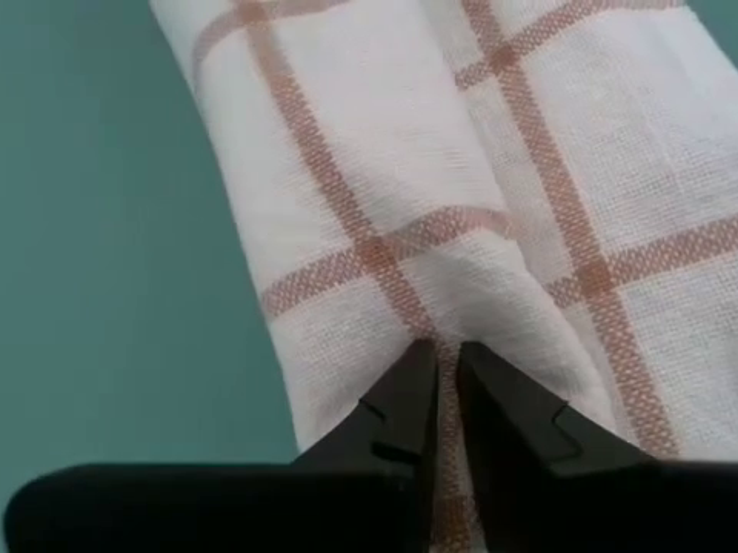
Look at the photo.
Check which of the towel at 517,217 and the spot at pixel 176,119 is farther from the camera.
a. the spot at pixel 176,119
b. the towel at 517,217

a.

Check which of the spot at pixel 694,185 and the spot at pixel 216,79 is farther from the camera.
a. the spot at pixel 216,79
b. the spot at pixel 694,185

a.

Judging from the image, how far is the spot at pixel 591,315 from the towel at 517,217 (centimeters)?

2.6 centimeters

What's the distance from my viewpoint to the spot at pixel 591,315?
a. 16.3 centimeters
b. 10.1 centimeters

b.

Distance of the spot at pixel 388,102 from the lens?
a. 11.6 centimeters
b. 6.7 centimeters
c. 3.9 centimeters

a.

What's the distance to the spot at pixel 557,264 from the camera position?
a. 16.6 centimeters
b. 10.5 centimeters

b.

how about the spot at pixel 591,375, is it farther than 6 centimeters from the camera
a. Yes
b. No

a.

